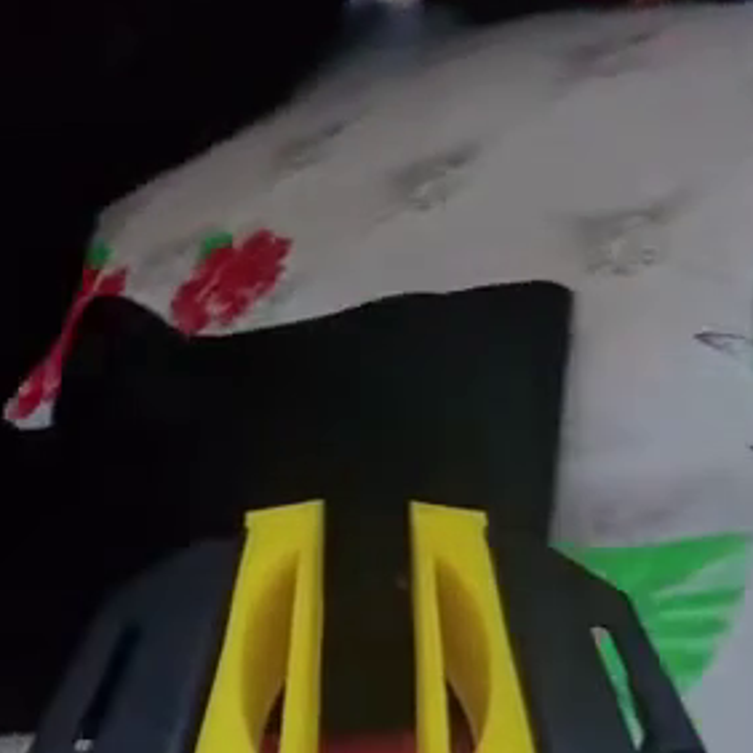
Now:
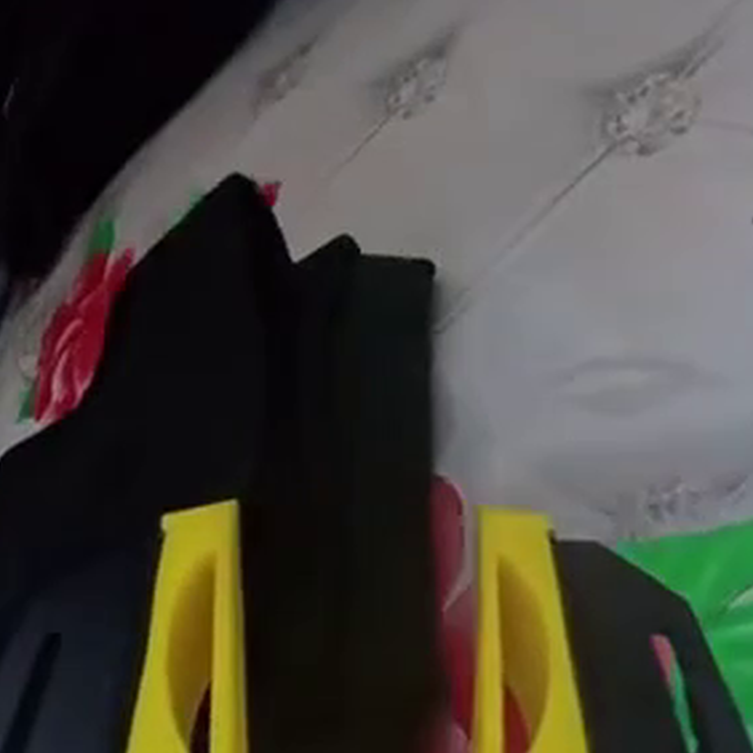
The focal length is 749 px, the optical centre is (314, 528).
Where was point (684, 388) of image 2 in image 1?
[628, 445]
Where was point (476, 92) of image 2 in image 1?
[485, 201]
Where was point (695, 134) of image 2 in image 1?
[659, 267]
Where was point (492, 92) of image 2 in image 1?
[499, 204]
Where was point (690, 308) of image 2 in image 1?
[638, 390]
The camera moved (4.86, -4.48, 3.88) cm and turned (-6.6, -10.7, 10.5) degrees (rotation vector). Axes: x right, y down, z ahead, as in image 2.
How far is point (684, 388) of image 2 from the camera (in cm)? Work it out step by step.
In image 1: (628, 445)
Lens distortion: too large to triangulate
Estimated depth ≈ 19.1 cm
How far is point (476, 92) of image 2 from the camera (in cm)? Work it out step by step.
In image 1: (485, 201)
Lens distortion: too large to triangulate
Estimated depth ≈ 28.6 cm
